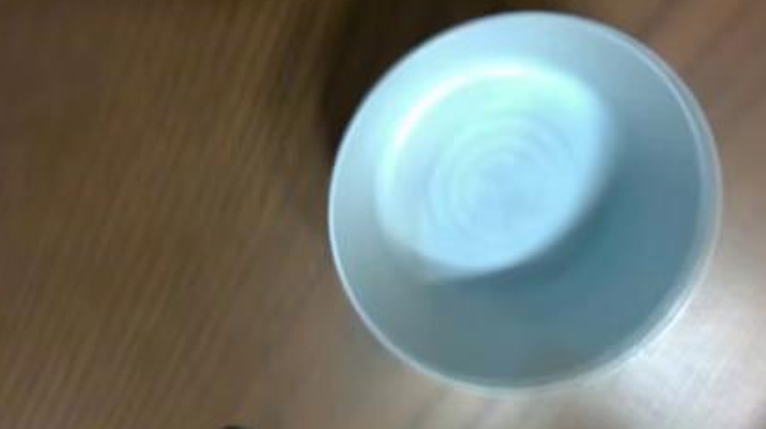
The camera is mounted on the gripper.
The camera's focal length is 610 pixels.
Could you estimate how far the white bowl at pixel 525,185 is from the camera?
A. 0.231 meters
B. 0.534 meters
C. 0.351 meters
A.
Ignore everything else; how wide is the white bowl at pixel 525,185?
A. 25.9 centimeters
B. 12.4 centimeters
B.
